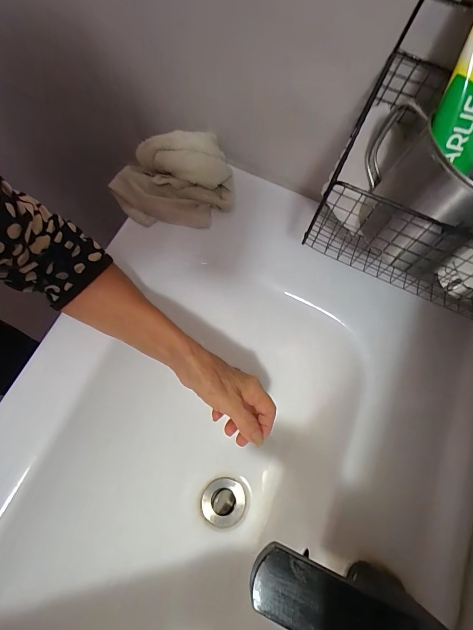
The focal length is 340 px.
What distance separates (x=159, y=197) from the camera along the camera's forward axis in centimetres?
42.8

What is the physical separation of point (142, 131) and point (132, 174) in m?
0.132

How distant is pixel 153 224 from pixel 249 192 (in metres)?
0.131

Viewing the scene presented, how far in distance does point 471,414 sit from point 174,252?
389mm

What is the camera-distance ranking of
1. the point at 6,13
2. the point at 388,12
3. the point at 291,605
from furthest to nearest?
the point at 6,13
the point at 388,12
the point at 291,605

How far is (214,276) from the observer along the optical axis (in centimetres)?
43.9

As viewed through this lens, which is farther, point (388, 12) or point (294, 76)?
point (294, 76)

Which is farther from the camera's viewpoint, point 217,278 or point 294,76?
point 217,278

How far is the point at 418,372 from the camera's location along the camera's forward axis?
398 millimetres

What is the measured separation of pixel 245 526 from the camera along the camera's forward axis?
458mm

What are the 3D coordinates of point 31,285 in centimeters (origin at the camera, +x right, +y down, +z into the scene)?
(-20.8, -3.0, 34.9)

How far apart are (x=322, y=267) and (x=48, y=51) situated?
0.475 metres

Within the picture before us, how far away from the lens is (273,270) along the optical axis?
1.416ft

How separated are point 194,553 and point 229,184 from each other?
475 mm

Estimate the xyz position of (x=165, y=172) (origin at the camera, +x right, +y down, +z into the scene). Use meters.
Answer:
(-0.087, -0.176, 0.423)

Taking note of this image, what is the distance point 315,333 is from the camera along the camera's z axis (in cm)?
43.3

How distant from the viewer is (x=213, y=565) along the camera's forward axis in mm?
433

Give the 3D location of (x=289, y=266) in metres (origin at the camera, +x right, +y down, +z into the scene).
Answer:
(0.066, -0.061, 0.428)

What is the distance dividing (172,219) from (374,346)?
0.295m

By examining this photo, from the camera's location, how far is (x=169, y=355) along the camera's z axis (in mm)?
352

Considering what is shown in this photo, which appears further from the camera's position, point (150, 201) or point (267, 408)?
point (150, 201)

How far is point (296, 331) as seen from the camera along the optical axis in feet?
1.444

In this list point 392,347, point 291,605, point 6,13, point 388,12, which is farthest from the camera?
point 6,13
